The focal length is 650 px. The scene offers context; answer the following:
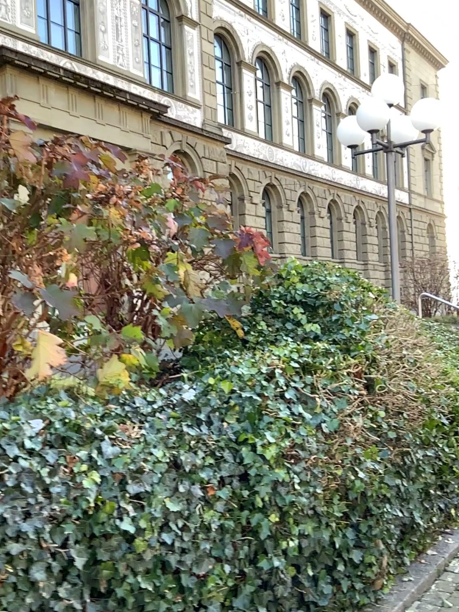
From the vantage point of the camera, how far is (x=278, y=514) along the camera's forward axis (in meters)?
2.94

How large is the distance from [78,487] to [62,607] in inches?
14.7

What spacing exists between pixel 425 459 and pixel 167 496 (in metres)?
2.47

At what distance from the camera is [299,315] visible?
13.3 feet

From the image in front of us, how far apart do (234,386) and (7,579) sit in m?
1.47

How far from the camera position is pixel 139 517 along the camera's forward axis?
7.52 ft

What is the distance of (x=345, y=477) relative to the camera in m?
3.40

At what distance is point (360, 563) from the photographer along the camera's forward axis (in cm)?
347

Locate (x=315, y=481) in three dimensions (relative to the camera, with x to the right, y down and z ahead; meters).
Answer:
(0.41, 0.83, 3.12)

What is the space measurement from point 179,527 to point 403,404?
207cm

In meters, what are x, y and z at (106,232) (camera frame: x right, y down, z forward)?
(-0.58, -0.35, 3.06)

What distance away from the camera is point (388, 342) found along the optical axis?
4357 mm

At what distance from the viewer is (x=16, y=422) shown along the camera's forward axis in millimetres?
2250

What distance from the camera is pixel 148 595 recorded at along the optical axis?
2.26 metres

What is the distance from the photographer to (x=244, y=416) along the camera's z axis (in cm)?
303

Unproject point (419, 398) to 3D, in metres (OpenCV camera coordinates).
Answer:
(1.28, 0.62, 4.40)
